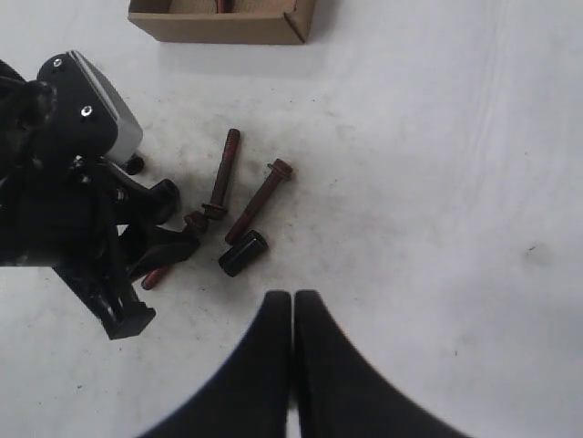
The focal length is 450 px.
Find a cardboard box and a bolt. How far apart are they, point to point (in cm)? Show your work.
Cardboard box: pixel (256, 22), depth ≈ 33.7 cm
Bolt: pixel (282, 171), depth ≈ 32.8 cm
Offset in the image plane ≈ 11.4 cm
Depth offset = 33.7 − 32.8 = 0.9 cm
Total distance = √(offset in the image plane² + depth offset²) = √(11.4² + 0.9²) = 11.4 cm
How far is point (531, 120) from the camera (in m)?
0.285
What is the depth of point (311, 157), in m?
0.336
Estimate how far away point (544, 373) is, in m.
0.252
